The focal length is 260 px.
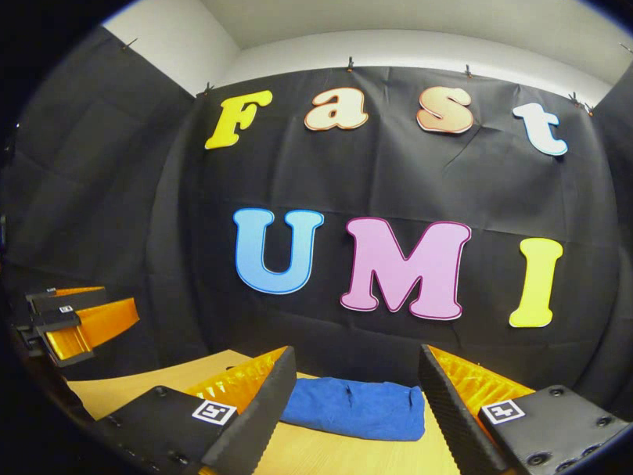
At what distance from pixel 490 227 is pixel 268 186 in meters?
0.710

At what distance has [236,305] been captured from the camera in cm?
83.3

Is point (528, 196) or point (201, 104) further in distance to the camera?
point (201, 104)

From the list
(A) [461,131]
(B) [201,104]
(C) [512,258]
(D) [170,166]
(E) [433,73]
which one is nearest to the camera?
(C) [512,258]

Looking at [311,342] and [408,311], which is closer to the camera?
[408,311]

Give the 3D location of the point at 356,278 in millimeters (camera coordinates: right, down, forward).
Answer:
(110, 132, 687)

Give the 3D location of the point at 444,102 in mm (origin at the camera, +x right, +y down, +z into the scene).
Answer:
(447, -578, 709)

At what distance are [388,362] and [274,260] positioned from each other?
19.79 inches

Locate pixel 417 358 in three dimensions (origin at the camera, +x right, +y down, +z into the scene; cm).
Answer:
(28.1, 40.5, 60.8)

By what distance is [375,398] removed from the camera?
0.525 m

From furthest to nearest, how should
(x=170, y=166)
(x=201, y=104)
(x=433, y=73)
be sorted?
(x=201, y=104) → (x=170, y=166) → (x=433, y=73)

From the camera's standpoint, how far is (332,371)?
0.708 metres

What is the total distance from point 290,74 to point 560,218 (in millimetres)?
1313

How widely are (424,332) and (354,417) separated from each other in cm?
33.0

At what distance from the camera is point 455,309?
1.863ft

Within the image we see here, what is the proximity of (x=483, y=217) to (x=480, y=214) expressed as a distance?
0.61 inches

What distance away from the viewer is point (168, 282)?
0.887 metres

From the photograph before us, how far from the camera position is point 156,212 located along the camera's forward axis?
916 millimetres

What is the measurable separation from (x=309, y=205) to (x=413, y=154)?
372 millimetres

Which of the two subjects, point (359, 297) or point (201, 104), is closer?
point (359, 297)

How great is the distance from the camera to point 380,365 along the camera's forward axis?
0.651 meters

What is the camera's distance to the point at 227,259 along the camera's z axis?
847 mm

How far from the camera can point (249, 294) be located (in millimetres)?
811
